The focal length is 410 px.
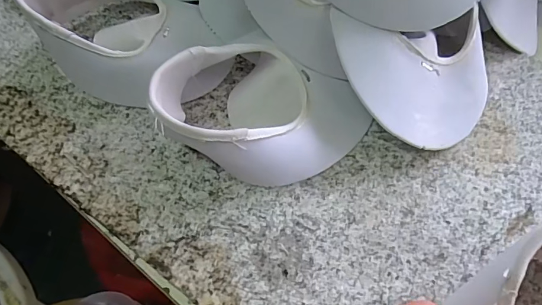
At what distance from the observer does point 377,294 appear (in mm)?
243

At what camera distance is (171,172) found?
28.8cm

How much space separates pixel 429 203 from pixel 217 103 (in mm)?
170

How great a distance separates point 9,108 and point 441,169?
32.9 centimetres

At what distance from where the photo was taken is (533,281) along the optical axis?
24.2 cm

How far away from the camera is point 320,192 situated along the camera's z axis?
0.276m

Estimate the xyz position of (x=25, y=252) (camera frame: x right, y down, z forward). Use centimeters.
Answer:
(-62.4, 25.5, 104.0)

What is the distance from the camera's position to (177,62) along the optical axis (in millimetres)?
266

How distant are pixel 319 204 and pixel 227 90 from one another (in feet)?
0.388

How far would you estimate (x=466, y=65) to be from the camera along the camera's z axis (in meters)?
0.293

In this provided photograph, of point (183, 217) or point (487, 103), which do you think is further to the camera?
point (487, 103)

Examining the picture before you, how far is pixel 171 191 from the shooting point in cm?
28.1

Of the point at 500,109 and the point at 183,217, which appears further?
the point at 500,109

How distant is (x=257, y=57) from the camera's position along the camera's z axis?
1.083 feet

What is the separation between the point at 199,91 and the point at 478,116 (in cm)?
21.0

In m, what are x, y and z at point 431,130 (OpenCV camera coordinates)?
(0.109, -0.015, 0.276)

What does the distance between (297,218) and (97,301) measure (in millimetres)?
538

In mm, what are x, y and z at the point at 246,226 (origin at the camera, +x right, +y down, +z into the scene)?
(-16, 49, 267)

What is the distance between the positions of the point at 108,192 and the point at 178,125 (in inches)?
3.30

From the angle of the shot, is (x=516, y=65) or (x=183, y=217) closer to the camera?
(x=183, y=217)

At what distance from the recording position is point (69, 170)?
0.957 feet
